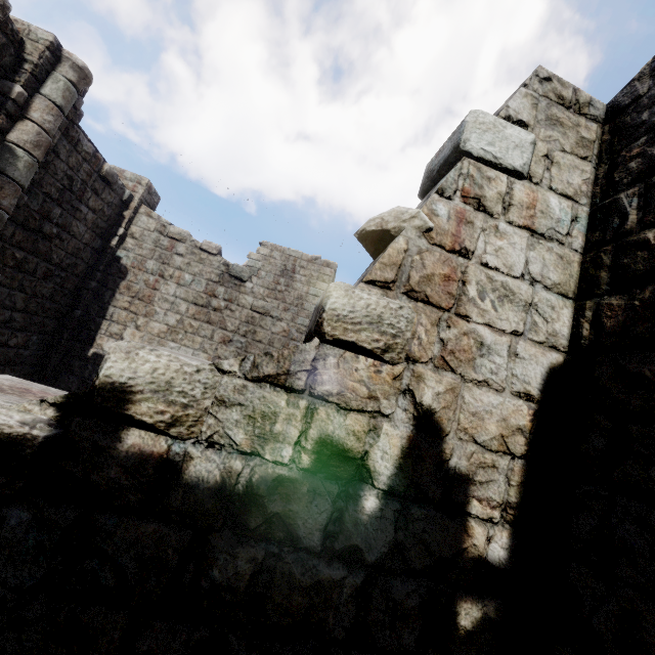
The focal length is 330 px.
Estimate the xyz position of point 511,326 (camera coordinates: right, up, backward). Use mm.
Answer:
(1499, 4, -2672)

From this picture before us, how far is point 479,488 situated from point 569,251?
7.19 ft

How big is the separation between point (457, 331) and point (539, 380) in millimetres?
805

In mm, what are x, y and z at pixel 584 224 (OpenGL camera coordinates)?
(2353, 940, -2994)

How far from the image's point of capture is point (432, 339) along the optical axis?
251 centimetres

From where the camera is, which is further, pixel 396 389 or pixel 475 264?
pixel 475 264

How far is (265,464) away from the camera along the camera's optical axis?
2.13m

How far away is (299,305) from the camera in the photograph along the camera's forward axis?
655 inches

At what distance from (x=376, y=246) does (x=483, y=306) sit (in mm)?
1017

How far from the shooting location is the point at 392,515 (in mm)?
2244

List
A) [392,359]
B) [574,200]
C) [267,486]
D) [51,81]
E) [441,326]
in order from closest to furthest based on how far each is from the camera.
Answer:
[267,486], [392,359], [441,326], [574,200], [51,81]

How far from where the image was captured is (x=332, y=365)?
7.61 feet

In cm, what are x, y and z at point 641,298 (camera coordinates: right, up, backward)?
(221, 21, -231)

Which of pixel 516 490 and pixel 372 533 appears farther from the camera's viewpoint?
pixel 516 490

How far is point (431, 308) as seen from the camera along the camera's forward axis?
2.55m

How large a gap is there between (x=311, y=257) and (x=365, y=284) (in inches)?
595

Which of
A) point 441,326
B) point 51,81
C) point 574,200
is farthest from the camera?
point 51,81

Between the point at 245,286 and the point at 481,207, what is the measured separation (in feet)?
32.0

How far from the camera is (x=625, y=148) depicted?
2.88 metres

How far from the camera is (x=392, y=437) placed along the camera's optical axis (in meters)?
2.33

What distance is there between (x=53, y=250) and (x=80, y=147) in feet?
9.01

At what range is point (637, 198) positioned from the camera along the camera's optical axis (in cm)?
261

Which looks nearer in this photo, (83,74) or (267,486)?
(267,486)
